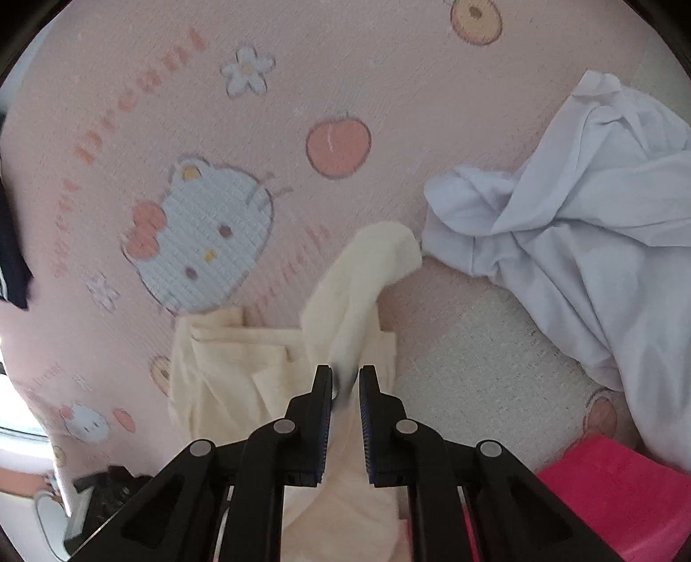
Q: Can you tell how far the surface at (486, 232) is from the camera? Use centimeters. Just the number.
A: 13.4
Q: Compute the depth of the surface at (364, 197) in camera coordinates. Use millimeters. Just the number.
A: 188
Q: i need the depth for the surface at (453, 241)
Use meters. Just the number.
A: 0.144
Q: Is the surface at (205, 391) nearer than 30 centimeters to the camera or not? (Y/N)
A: Y.
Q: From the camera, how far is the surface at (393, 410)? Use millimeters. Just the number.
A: 79
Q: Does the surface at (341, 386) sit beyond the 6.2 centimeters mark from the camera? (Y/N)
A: Y.
